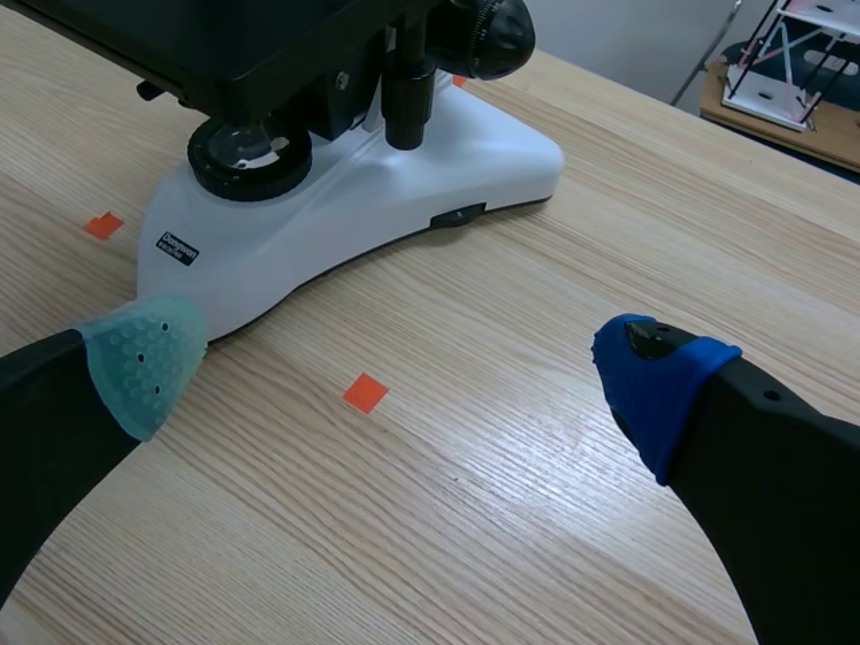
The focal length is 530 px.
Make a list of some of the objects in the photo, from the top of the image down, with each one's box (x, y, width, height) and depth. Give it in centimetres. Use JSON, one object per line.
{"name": "white shelf rack", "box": [723, 0, 137, 130], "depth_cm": 101.1}
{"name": "orange tape square", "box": [85, 211, 39, 30], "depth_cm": 35.0}
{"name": "orange tape square", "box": [344, 374, 44, 40], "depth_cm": 30.8}

